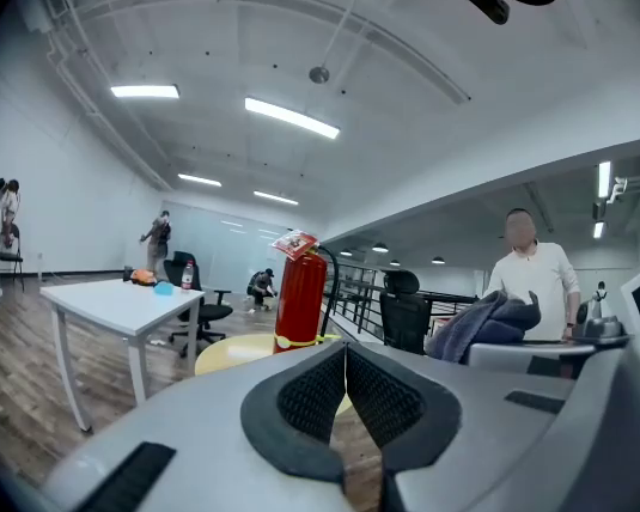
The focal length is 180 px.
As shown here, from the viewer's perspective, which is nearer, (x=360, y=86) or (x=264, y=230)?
(x=360, y=86)

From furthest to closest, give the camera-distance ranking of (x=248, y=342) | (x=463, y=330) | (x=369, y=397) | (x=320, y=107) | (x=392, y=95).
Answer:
(x=320, y=107) > (x=392, y=95) > (x=248, y=342) > (x=463, y=330) > (x=369, y=397)

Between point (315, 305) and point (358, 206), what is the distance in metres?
3.96

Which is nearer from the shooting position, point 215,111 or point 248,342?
point 248,342

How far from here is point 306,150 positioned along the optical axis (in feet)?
12.71

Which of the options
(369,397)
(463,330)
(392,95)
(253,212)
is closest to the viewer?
(369,397)

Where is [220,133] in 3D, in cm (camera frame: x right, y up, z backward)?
(-242.0, 286.0, -358.3)

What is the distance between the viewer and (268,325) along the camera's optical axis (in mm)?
3173

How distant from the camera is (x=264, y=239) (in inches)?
231.03

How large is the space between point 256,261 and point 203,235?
6.159ft

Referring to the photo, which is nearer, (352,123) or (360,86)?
(360,86)

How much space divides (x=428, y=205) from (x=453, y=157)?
71.8 centimetres

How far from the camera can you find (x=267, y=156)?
4396mm

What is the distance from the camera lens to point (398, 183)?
2.80 meters

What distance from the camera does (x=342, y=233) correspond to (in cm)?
468.4

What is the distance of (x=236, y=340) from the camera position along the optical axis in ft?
2.55

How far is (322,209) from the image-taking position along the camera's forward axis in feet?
20.89

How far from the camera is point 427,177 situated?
7.066 ft

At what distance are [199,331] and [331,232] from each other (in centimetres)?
429.7

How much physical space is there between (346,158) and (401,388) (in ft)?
14.72

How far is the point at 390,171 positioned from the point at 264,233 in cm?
430.3

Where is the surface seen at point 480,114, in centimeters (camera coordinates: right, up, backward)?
(185.8, 173.3, -130.6)

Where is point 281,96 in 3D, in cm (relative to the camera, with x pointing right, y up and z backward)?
(-71.3, 263.9, -242.0)
